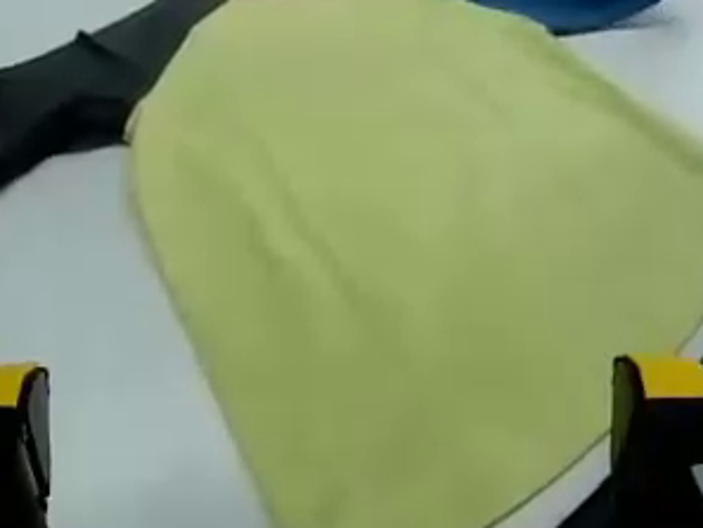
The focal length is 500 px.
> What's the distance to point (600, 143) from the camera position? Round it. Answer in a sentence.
Point (600, 143) lies at roughly 12 in from the camera.
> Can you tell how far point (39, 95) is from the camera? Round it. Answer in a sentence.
The z-distance from the camera to point (39, 95) is 10 in.
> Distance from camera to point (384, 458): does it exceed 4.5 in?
Yep.
